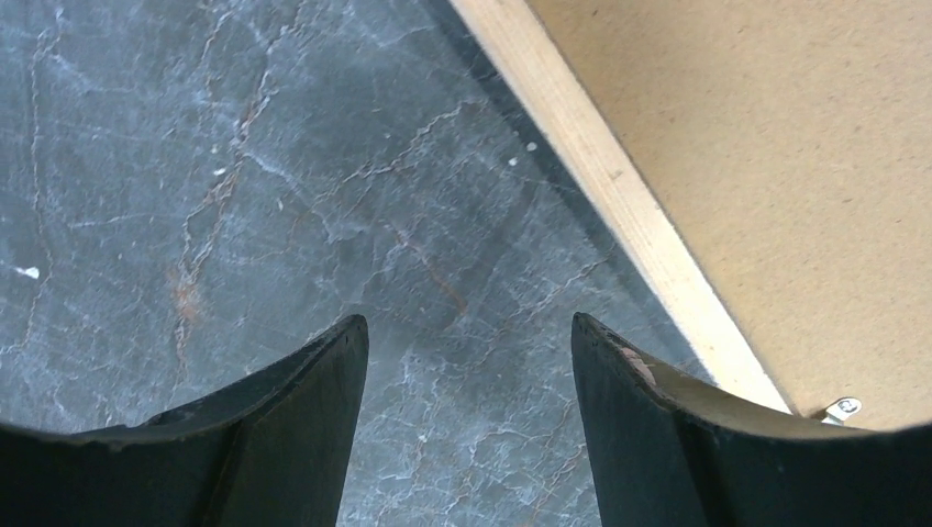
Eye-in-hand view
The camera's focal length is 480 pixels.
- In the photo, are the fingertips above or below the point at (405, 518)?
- Above
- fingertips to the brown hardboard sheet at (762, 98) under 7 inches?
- Yes
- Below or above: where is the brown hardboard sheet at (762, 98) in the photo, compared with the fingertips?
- Above
